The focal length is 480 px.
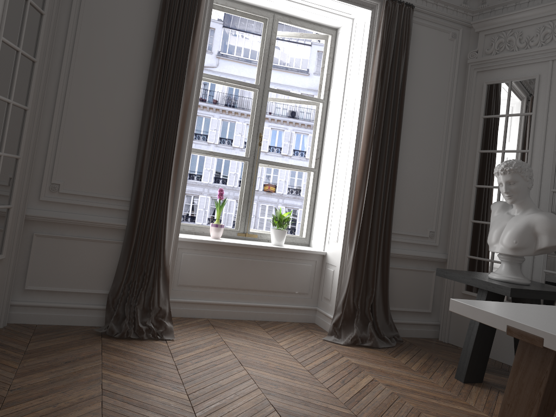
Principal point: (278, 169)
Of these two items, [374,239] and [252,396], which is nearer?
[252,396]

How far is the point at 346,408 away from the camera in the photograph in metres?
2.73

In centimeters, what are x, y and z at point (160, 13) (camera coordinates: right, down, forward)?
(-92, -122, 376)

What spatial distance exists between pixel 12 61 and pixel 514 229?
359 cm

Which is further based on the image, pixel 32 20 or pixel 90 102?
pixel 90 102

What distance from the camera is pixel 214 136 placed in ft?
24.9

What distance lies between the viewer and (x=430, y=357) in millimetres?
3979

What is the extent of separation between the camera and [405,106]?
4626 millimetres

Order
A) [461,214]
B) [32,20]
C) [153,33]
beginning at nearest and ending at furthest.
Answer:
1. [32,20]
2. [153,33]
3. [461,214]

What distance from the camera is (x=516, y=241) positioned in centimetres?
346

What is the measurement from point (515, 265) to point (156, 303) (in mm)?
2688

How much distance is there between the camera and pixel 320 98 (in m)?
5.20

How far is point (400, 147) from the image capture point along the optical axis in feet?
15.1

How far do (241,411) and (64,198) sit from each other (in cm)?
205

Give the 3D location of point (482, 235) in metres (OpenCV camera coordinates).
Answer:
(1.89, 0.61, 4.43)

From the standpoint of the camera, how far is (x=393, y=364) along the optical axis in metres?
3.67

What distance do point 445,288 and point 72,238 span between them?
337 centimetres

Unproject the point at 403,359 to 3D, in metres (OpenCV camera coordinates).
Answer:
(0.99, 1.51, 3.80)

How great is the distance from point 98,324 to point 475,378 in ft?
9.22

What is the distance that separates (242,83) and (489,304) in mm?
3164

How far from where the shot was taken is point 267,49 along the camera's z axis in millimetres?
4842

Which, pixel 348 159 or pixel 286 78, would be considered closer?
pixel 348 159

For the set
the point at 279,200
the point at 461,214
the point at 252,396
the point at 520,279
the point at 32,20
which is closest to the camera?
the point at 252,396
